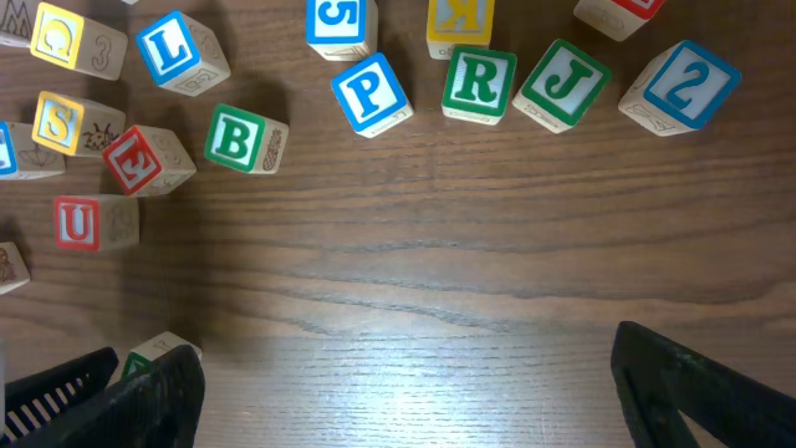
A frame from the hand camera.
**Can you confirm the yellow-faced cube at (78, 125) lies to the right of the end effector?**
no

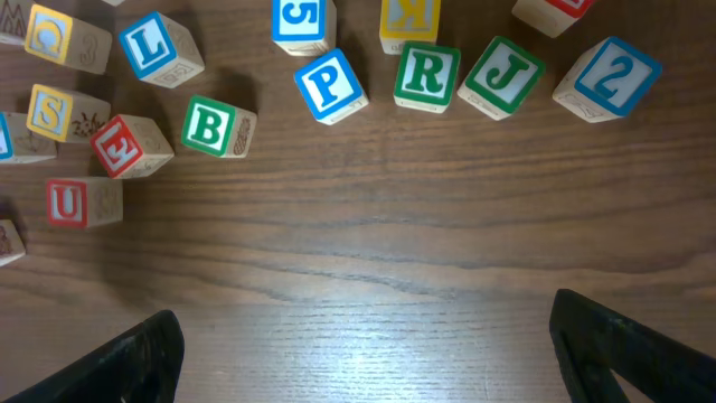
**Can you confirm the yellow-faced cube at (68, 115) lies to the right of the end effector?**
no

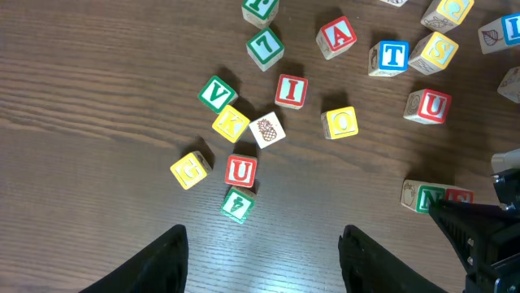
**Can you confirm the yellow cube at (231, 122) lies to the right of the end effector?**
no

